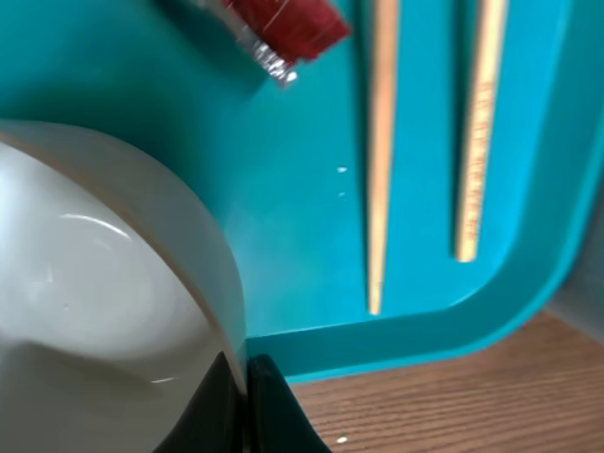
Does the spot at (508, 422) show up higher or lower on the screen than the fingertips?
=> Lower
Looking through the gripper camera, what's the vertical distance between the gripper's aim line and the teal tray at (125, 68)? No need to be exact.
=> Up by 61mm
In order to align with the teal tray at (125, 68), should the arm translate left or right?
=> Left
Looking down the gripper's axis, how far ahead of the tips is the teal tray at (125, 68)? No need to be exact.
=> 63mm
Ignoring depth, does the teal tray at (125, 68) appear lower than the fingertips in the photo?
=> No
